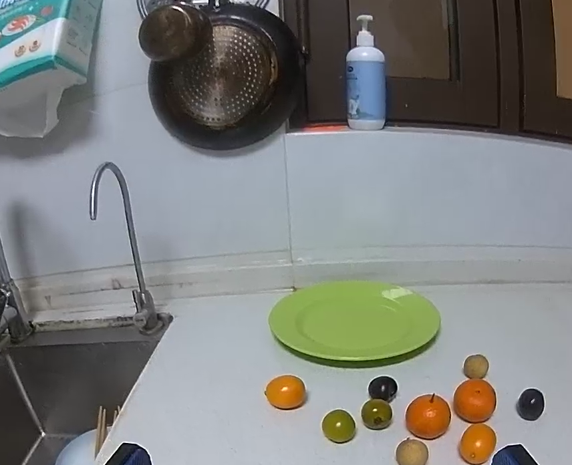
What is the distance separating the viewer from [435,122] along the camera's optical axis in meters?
0.655

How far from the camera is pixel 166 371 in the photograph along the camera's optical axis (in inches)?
17.77

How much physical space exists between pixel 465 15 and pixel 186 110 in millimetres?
487

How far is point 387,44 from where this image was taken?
0.645 metres

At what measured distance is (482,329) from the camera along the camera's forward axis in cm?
48.7

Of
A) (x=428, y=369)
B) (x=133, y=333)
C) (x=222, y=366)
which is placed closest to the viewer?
(x=428, y=369)

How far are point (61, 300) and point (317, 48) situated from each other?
621mm

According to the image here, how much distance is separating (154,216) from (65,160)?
19.4 centimetres

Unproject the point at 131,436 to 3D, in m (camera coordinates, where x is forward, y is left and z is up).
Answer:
(0.339, 0.154, -0.186)

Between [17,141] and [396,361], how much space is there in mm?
713

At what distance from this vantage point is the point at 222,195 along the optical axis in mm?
636

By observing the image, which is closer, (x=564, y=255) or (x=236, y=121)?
(x=236, y=121)

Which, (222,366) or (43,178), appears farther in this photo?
(43,178)

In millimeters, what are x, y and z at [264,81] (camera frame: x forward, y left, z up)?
(546, 32, 212)

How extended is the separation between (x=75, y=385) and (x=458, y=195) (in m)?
0.697

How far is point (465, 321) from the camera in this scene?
513mm

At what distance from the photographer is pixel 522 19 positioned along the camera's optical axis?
587mm

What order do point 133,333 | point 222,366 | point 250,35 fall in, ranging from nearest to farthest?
1. point 222,366
2. point 250,35
3. point 133,333

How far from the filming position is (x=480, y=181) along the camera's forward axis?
0.608 meters

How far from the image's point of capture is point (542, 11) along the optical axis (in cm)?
57.7

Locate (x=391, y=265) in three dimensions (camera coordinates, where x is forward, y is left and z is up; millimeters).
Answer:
(638, -168, -50)

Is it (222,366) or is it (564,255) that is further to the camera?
(564,255)

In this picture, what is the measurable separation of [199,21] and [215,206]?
0.286 m
